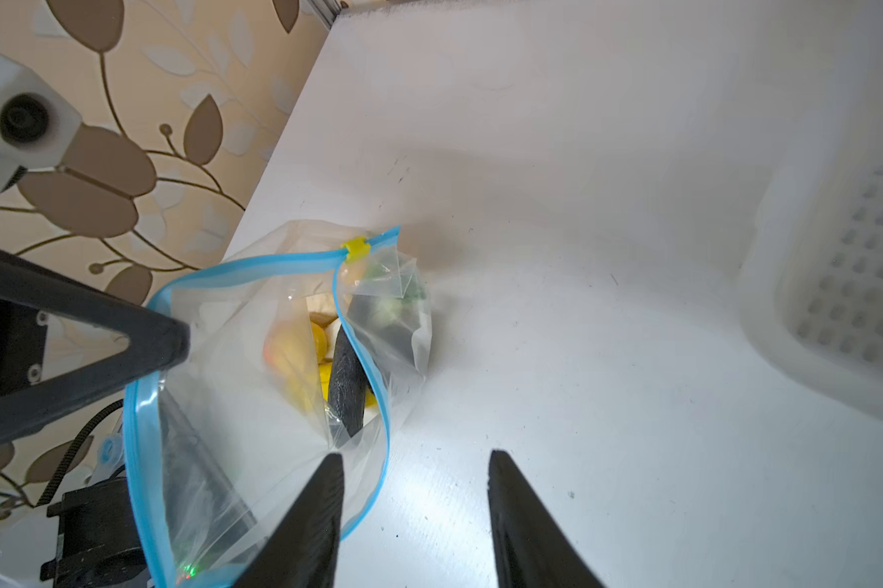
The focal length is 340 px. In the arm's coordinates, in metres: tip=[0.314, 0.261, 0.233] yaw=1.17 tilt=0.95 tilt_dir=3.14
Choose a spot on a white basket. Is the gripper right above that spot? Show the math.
White basket: at (811, 274)
Going straight down, the gripper lands at: (540, 439)
Offset right in the picture ≈ 0.188 m
Offset up in the picture ≈ 0.096 m
Picture right, in the arm's axes = (cos(yaw), sin(yaw)) = (cos(1.17), sin(1.17)) = (0.390, 0.921)
Picture up, in the arm's axes = (-sin(yaw), cos(yaw)) = (-0.921, 0.390)
Move = offset right × picture right + offset up × picture up = 0.188 × (0.390, 0.921) + 0.096 × (-0.921, 0.390) = (-0.015, 0.211) m
Goal = tip + move = (0.314, 0.261) + (-0.015, 0.211) = (0.299, 0.472) m
Length of the move = √((-0.015)² + 0.211²) = 0.212 m
Lined up (within 0.02 m)? 0.212 ≥ 0.02, so no
